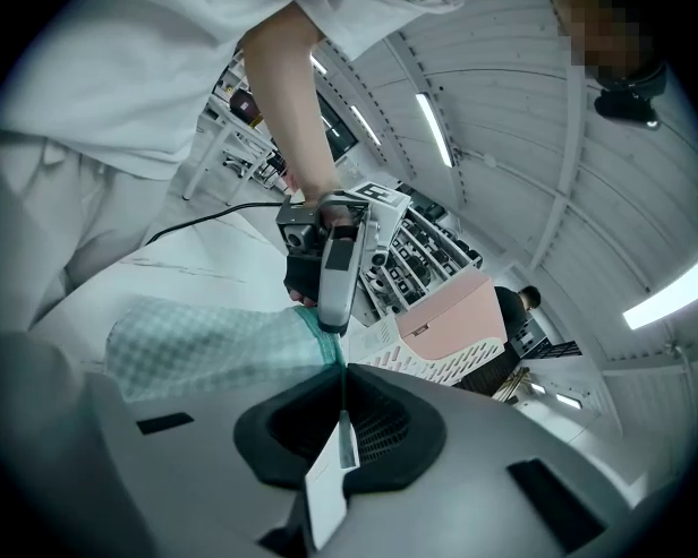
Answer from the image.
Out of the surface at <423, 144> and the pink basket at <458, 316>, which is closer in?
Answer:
The pink basket at <458, 316>.
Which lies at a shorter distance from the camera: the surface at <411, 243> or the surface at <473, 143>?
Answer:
The surface at <473, 143> is closest.
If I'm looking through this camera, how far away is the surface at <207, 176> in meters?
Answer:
1.43 meters from the camera.
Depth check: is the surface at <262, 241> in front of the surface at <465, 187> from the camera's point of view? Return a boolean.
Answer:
True
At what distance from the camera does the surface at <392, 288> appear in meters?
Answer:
It's roughly 3.07 meters from the lens.
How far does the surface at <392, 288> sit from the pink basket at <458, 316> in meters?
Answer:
Around 2.85 meters.
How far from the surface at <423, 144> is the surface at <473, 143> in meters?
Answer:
approx 1.28 meters
